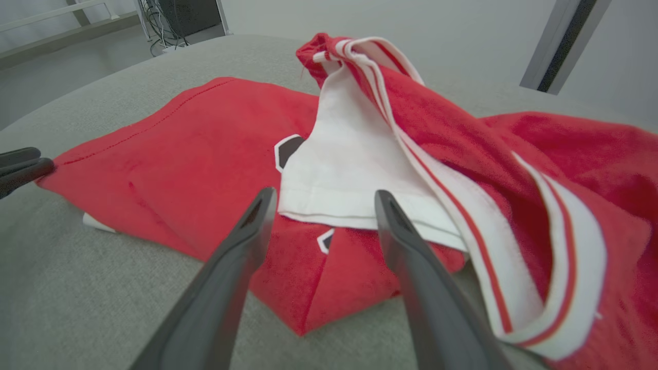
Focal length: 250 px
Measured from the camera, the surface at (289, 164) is 15.4 centimetres away.
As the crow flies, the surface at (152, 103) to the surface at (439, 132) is 27.3 centimetres.
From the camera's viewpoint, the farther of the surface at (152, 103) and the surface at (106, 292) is the surface at (152, 103).
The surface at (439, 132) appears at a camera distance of 12.7 centimetres.
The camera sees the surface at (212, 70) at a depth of 32.2 centimetres.
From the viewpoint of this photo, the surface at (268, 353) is 10.4 centimetres away.
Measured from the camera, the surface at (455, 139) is 12.3 centimetres away.
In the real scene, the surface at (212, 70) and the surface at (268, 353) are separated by 33.0 centimetres, point to point.
